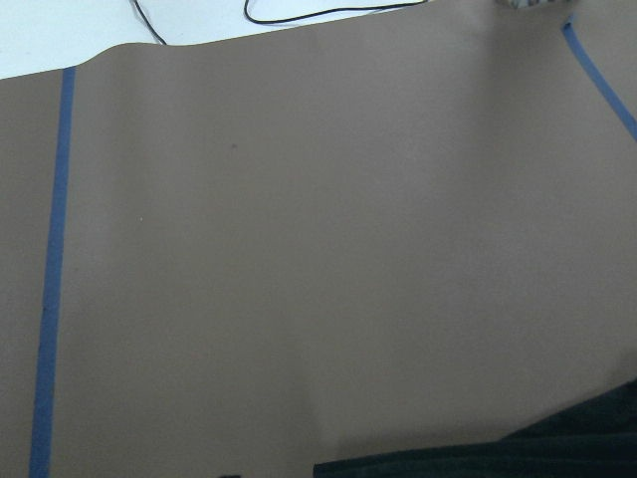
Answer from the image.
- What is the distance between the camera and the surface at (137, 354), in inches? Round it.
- 11 in
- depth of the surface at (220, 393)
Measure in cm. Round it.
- 28 cm
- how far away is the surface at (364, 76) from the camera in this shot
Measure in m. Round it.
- 0.45 m
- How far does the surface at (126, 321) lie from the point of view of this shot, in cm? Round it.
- 29 cm
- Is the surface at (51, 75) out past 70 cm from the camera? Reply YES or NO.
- NO
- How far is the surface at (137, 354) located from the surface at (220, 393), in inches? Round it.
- 2 in
